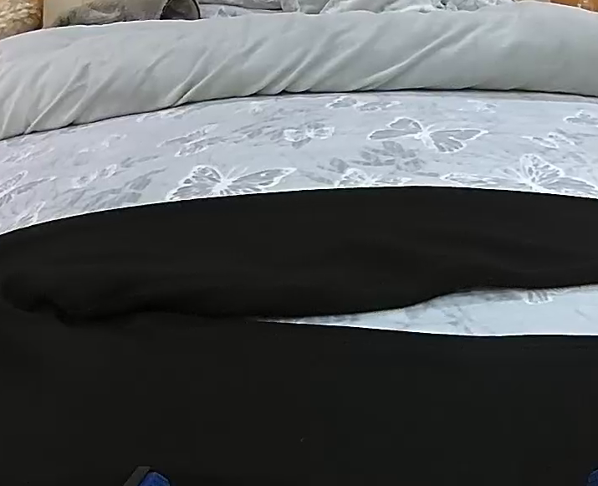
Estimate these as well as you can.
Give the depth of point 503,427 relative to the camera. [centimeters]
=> 23.4cm
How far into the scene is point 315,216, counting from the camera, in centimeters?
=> 44.9cm
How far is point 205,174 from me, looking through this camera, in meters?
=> 0.602m
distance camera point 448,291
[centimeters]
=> 34.9cm
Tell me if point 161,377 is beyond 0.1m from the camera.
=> yes
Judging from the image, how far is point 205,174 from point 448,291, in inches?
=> 13.8in
